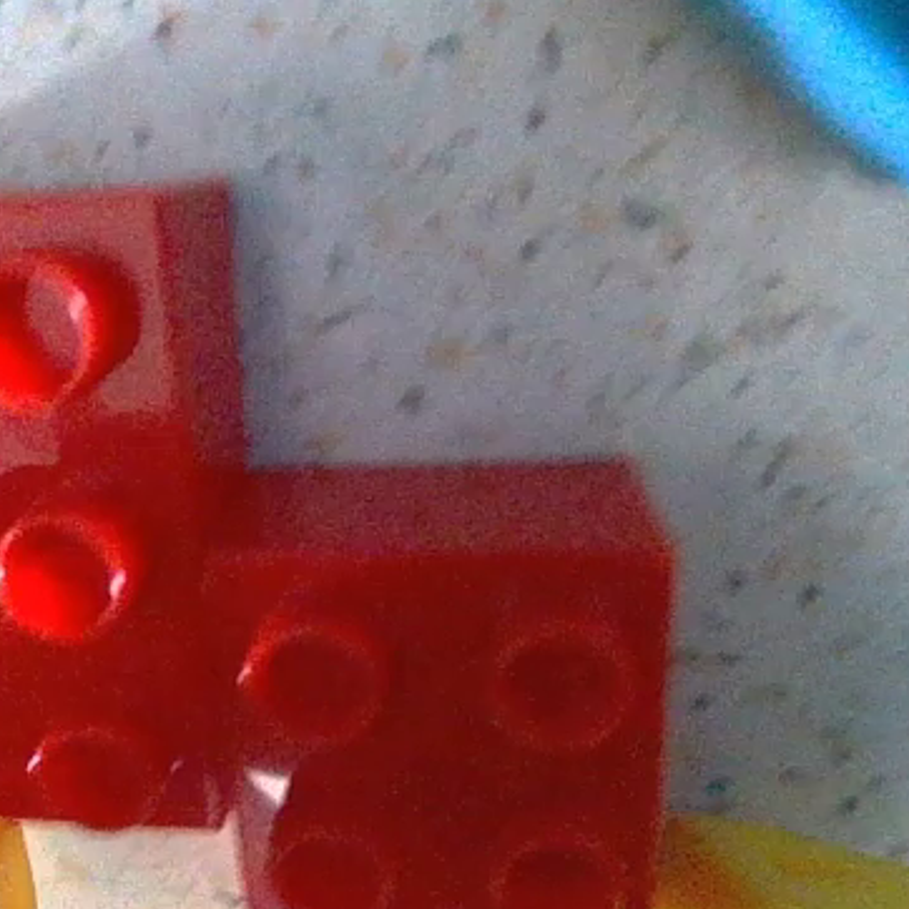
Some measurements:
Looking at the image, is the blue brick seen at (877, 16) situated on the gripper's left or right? right
